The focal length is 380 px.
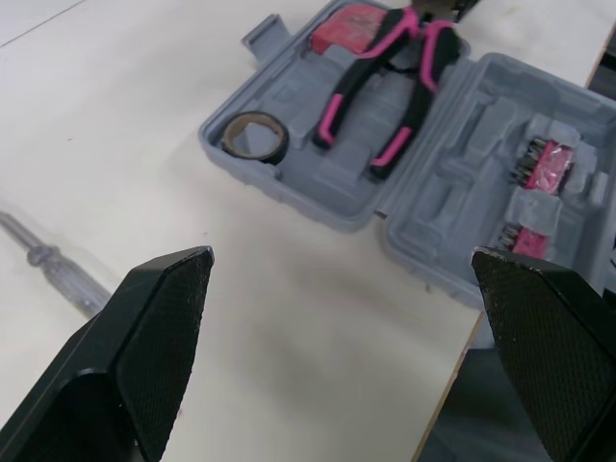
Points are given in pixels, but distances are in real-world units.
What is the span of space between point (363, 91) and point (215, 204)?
0.454 ft

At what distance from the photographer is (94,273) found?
0.681 feet

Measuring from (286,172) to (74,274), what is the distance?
13.4 centimetres

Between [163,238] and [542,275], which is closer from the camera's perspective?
[542,275]

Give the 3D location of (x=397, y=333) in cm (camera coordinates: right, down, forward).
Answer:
(4.7, 5.6, 20.4)

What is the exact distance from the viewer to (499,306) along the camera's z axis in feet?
0.294

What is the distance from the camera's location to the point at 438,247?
223 mm

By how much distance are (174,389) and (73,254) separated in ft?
0.576

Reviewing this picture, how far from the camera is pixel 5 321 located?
19.1cm

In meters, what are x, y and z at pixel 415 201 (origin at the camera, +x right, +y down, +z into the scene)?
(0.064, -0.018, 0.229)

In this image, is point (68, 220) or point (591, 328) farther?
point (68, 220)

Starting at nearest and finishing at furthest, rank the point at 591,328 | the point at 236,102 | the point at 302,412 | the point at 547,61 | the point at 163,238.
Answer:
the point at 591,328 < the point at 302,412 < the point at 163,238 < the point at 236,102 < the point at 547,61

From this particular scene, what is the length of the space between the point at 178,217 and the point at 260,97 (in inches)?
4.12

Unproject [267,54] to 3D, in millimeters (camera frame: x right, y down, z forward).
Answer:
(-31, -128, 272)

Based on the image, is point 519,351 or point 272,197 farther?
point 272,197

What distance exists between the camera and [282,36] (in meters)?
0.280

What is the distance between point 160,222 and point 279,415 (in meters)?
0.127

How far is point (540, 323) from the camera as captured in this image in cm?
7.3

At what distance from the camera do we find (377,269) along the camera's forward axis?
0.220 meters

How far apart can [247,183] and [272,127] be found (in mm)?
44

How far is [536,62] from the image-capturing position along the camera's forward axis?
12.86 inches

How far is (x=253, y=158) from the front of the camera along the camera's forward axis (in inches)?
9.19

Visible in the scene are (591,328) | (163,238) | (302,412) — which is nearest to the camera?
(591,328)
